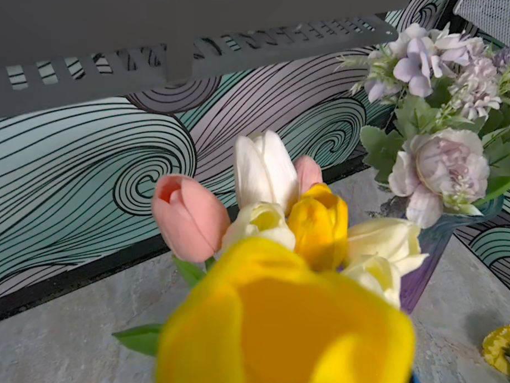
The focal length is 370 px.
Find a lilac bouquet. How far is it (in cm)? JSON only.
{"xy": [500, 119], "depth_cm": 35.4}
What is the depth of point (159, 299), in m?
0.478
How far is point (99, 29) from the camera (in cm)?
17.0
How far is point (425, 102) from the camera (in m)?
0.347
